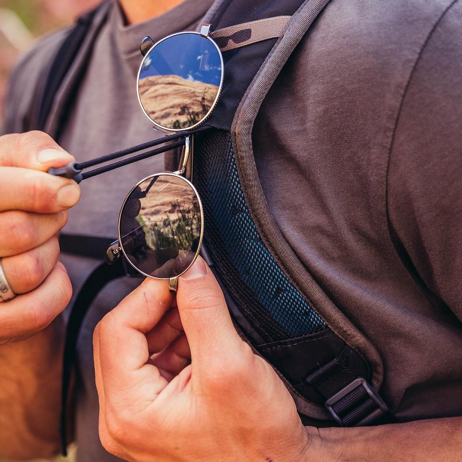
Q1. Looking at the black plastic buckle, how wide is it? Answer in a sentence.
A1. The physical width of the black plastic buckle comes out to 3.1 cm.

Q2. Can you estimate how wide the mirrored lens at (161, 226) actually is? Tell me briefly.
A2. The mirrored lens at (161, 226) is roughly 5.1 cm across.

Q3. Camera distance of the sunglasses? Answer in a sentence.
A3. The sunglasses have a depth from the camera of 38.1 cm.

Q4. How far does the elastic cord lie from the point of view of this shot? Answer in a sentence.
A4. As far as I can tell, the elastic cord is 38.0 cm from the camera.

